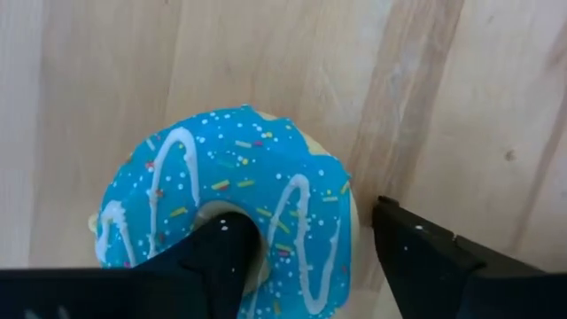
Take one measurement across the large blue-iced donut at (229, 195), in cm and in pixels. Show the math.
Physical size ~ 7.0 cm
Edges: (123, 164), (351, 254)
Size in the image = sqrt((351 - 123)**2 + (254 - 164)**2) = 245 px
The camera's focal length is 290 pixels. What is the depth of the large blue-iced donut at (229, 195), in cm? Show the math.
Distance from the camera = focal length * physical size / size in the image = 290 * 7.0 / 245 = 8.3 cm
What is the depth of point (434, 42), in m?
0.095
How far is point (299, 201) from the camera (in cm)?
7.7
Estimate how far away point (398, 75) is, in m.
0.097
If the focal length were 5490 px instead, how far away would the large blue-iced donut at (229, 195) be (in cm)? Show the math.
Distance from the camera = focal length * physical size / size in the image = 5490 * 7.0 / 245 = 156.9 cm
